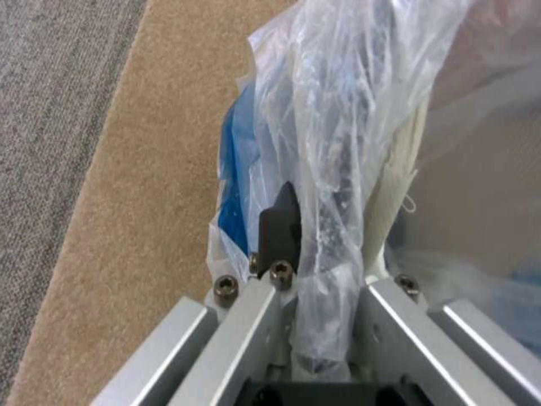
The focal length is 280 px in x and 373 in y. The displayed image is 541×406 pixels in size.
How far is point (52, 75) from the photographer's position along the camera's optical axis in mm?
380

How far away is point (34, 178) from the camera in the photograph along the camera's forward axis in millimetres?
341

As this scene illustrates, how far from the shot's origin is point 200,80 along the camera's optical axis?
393 mm

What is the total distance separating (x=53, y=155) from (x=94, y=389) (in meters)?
0.226

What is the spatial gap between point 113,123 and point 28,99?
12.3 cm

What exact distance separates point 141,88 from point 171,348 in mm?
380

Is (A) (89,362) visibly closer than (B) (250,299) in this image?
No

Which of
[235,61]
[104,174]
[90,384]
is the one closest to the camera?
[90,384]

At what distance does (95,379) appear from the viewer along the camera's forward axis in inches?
11.36

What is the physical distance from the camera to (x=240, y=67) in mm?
406

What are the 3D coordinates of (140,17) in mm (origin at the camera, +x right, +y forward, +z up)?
(-200, 418, 217)

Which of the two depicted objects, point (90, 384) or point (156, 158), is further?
point (156, 158)

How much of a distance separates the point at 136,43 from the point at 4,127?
0.188 m

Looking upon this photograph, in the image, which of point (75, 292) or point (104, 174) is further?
point (104, 174)

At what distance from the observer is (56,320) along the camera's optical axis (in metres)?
0.298

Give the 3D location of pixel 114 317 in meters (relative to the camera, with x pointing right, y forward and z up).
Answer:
(-0.175, 0.305, -0.094)

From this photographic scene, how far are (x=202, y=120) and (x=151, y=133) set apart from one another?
0.067m

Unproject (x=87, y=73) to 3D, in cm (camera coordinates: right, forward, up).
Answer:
(-26.1, 38.6, 14.1)

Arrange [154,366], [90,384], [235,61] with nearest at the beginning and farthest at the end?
[154,366] < [90,384] < [235,61]

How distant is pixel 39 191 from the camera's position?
1.105ft

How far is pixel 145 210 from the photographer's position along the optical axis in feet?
1.111

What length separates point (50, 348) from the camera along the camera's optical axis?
0.291 metres

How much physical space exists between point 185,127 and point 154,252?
0.132 m
